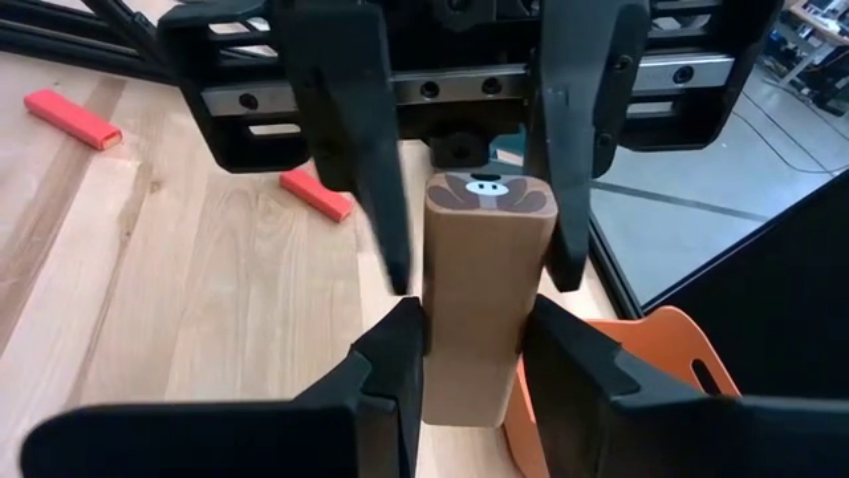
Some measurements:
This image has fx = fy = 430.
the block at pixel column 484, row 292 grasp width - 2.4 centimetres.
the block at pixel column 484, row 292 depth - 9.2 centimetres.
